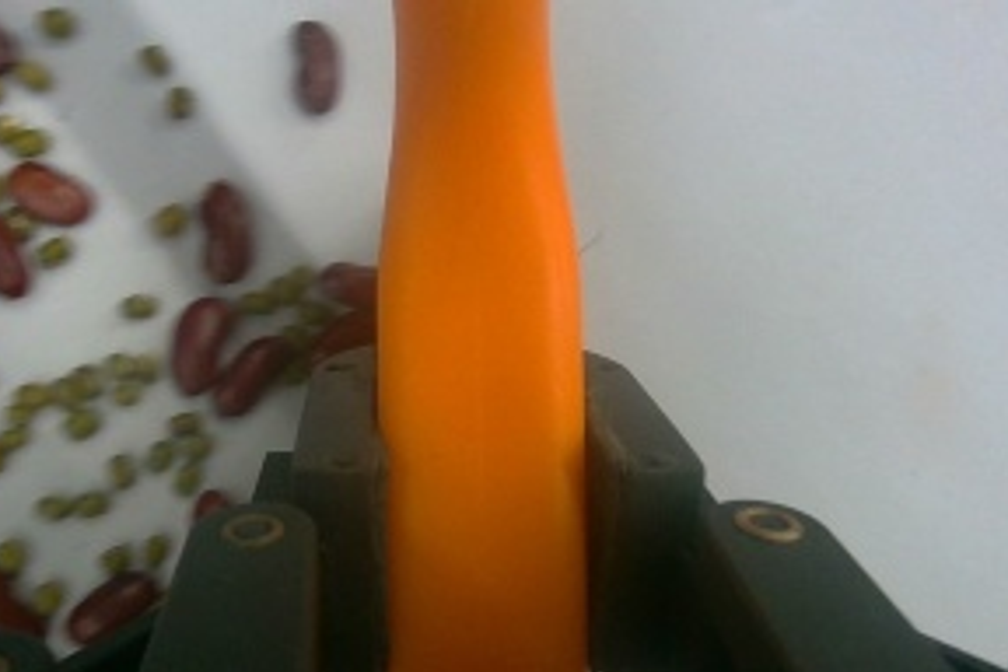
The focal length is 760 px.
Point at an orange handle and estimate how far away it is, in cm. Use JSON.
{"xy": [477, 274], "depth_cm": 6.8}
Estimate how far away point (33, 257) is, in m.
0.119
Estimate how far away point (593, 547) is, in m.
0.074
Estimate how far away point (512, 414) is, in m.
0.068
